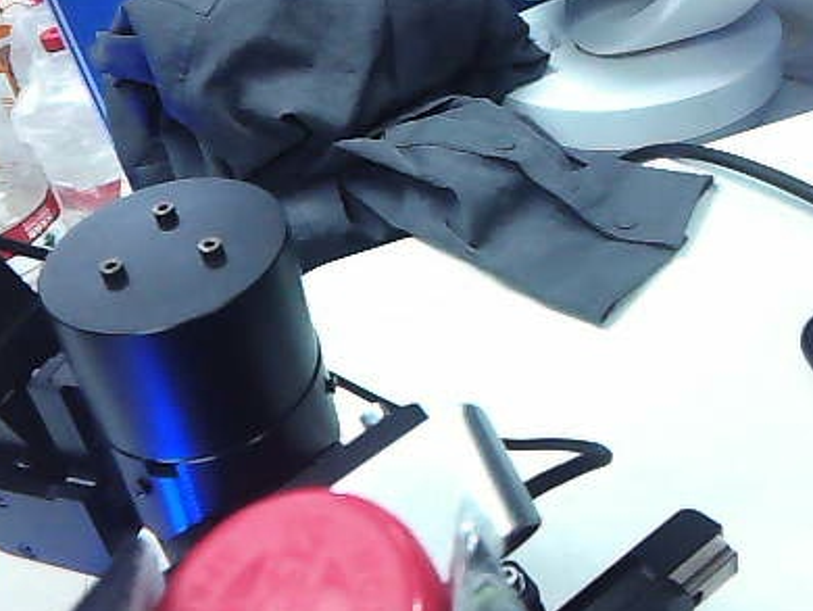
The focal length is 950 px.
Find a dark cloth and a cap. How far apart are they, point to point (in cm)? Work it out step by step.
Dark cloth: pixel (334, 76), depth ≈ 52.6 cm
Cap: pixel (311, 591), depth ≈ 8.9 cm
Offset across the image ≈ 10.2 cm
Depth offset = 52.6 - 8.9 = 43.7 cm
Straight-line distance = √(offset across the image² + depth offset²) = √(10.2² + 43.7²) = 44.9 cm
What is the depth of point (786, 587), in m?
0.321
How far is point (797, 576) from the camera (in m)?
0.323
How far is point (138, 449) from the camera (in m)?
0.218
